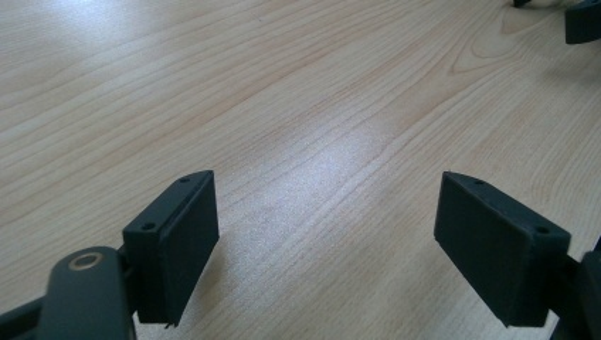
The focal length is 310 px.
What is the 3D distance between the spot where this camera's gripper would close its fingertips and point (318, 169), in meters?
0.023

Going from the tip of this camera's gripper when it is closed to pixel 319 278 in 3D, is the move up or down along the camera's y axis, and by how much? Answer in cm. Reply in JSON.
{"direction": "down", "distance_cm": 3.1}

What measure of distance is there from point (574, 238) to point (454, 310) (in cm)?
6.8

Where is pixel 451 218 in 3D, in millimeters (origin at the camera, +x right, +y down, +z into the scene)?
(44, 14, 90)

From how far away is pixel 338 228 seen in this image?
121 mm

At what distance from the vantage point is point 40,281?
100 mm

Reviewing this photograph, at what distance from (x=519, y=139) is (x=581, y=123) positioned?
0.046 meters

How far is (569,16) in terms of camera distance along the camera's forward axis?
7.02 inches

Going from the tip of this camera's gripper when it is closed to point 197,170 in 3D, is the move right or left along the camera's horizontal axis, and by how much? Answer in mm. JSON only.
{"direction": "left", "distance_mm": 53}

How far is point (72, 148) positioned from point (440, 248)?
0.157m

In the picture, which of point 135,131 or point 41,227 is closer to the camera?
point 41,227

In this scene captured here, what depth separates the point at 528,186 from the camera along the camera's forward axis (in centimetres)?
14.1

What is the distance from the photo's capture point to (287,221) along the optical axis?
120 millimetres

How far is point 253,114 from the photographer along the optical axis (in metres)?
0.149

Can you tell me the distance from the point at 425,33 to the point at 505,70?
0.055 meters

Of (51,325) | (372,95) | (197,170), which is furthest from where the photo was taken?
(372,95)

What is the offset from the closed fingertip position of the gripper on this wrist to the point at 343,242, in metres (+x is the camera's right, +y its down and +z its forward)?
(0.007, 0.020, 0.004)

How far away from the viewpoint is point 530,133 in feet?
0.528

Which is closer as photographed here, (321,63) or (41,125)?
(41,125)

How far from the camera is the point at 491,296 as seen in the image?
2.92 inches

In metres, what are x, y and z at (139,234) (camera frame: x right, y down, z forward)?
(-0.033, 0.013, 0.063)

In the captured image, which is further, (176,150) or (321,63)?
(321,63)

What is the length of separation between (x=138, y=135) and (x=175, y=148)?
0.018 meters

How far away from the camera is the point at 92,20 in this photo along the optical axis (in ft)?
0.584

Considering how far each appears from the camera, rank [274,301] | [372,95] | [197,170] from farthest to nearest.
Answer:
[372,95]
[197,170]
[274,301]

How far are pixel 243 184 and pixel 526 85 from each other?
0.589 ft

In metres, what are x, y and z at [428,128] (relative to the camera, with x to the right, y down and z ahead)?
(0.065, -0.021, 0.156)
